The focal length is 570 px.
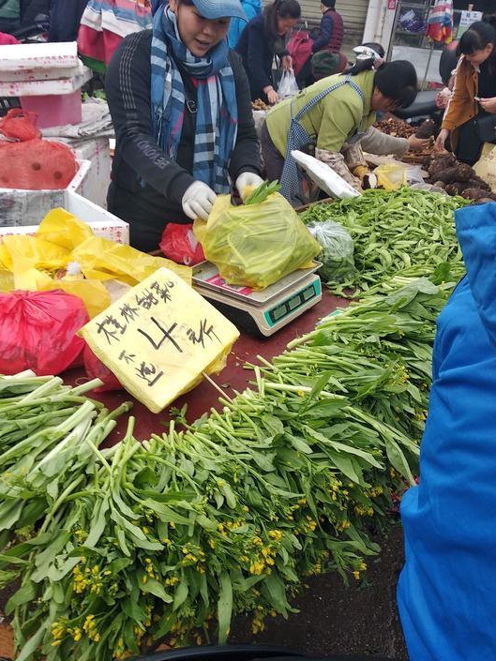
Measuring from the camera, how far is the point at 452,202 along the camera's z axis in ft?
11.3

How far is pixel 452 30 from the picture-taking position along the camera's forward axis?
1324cm

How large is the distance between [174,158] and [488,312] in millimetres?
2212

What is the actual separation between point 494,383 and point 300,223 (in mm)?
1443

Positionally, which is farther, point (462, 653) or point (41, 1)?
point (41, 1)

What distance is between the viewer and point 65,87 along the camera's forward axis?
3852 mm

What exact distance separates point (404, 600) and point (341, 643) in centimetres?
151

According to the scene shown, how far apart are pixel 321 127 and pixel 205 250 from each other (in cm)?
219

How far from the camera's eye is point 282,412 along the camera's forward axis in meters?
1.55

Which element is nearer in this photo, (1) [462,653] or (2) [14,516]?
(1) [462,653]

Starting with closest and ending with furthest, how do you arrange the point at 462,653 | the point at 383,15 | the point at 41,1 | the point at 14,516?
the point at 462,653, the point at 14,516, the point at 41,1, the point at 383,15

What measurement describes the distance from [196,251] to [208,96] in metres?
0.80

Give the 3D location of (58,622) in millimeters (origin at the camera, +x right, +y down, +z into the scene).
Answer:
(-397, 611, 1175)

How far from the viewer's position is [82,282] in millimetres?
1931

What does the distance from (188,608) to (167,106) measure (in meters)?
2.09

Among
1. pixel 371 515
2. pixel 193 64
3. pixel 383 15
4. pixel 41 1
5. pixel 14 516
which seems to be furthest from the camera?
pixel 383 15

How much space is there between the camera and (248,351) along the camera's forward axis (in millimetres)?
2040

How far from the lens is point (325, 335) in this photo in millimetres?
1940

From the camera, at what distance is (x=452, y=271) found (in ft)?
7.92

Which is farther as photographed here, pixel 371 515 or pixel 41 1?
pixel 41 1

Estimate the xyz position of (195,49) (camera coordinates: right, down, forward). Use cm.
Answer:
(-23, -123, 250)

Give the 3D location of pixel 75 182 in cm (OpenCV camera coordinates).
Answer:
(-92, -79, 303)

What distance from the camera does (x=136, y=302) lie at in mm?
1678
